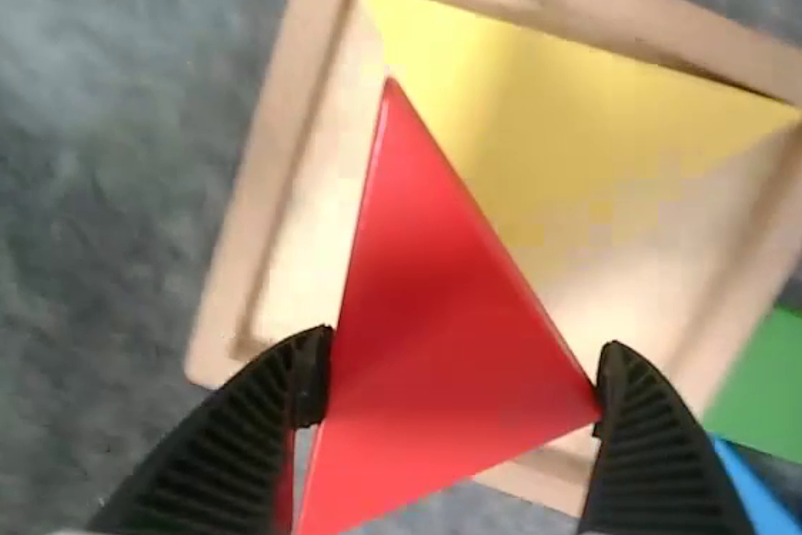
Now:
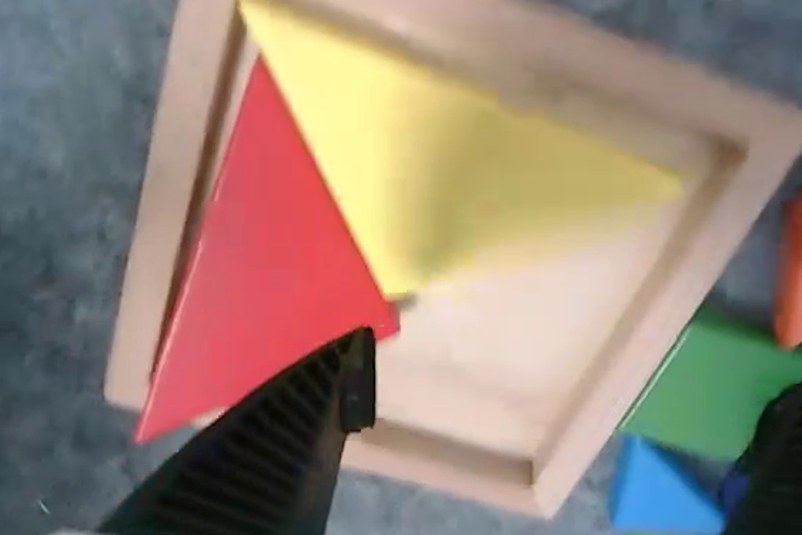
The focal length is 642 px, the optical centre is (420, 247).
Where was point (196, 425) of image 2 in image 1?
hidden
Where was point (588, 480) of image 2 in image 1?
hidden
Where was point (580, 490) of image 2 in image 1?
hidden
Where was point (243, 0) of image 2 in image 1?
out of view
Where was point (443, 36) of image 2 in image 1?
[543, 2]
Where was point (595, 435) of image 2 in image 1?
hidden
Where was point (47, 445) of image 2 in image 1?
[116, 435]
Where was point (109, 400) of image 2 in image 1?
[185, 383]
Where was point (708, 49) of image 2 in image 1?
[787, 23]
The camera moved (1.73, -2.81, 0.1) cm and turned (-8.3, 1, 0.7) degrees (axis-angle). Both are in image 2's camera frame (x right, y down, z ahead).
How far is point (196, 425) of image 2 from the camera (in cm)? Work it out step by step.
Match in image 1: hidden, so can't triangulate
Depth by eye ~ 17.2 cm
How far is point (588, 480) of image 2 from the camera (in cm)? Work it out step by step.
Match in image 1: hidden, so can't triangulate
Depth by eye ~ 18.1 cm
